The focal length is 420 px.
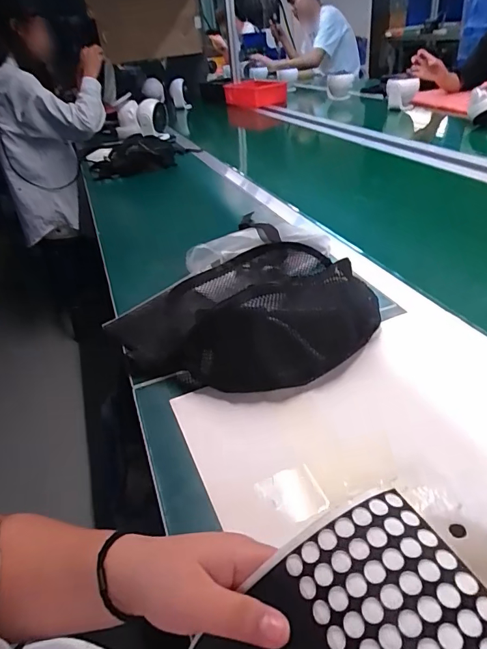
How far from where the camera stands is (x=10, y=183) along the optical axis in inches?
62.34

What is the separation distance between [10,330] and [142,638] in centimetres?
163.2

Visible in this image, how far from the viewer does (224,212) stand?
126.4cm

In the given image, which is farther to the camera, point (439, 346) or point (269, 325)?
point (439, 346)

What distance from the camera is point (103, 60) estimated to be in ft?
5.266

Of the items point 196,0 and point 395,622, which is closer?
point 395,622

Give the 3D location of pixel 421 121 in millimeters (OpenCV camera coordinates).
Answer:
(719, -818, 1713)

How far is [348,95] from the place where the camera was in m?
2.078

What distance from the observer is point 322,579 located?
223 millimetres

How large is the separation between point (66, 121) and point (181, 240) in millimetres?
599

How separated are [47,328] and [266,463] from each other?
5.524 ft

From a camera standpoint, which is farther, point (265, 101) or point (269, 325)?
point (265, 101)

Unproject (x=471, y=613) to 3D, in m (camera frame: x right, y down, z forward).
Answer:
(0.106, 0.135, 0.198)

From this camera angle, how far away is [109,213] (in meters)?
1.310

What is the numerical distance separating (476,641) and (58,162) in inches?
67.64

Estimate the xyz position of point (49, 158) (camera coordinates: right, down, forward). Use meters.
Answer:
(-0.701, -0.598, 1.532)

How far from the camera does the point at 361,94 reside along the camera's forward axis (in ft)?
6.818

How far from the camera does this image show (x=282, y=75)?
2.572m

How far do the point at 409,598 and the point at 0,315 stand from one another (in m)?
1.903

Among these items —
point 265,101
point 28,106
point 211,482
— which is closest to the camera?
point 211,482

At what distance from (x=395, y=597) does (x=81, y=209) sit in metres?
1.637

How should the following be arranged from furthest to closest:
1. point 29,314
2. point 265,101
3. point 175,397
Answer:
1. point 265,101
2. point 29,314
3. point 175,397

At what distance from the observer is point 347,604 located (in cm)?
21.2
